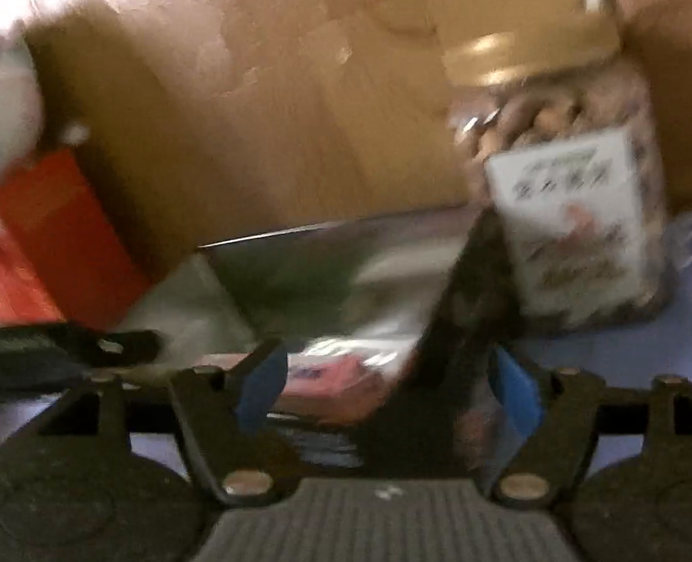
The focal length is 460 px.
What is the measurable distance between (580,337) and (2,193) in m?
0.42

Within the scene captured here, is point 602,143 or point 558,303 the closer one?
point 602,143

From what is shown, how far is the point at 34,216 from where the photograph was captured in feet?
1.09

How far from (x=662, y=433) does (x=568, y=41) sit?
165 mm

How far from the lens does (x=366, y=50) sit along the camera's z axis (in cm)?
28.6

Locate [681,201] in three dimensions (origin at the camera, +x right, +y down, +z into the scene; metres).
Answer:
(0.218, -0.048, 0.246)

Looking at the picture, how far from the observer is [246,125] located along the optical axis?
0.35 m

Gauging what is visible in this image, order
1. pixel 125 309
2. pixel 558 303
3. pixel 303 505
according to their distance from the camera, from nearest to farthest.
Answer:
pixel 303 505, pixel 558 303, pixel 125 309

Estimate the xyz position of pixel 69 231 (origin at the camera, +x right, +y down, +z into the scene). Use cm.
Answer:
(-24.7, -3.8, 36.5)

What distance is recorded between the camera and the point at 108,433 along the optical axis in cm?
7.0

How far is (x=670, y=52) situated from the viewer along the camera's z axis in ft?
0.68

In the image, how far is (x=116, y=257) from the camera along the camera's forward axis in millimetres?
410

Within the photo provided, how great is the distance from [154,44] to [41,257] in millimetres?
200

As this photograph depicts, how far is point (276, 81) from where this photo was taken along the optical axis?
31.8 cm

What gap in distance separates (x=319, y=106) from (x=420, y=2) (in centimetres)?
10.6

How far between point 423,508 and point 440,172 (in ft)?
0.99

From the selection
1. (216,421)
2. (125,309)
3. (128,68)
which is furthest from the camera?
(125,309)

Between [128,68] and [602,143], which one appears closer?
[602,143]

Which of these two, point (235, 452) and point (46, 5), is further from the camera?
point (46, 5)

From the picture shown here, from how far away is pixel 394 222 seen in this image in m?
0.21

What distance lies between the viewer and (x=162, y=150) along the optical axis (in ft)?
1.27

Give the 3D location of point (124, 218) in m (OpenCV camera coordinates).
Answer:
(-0.225, -0.058, 0.434)

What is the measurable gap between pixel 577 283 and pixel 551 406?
14.4cm
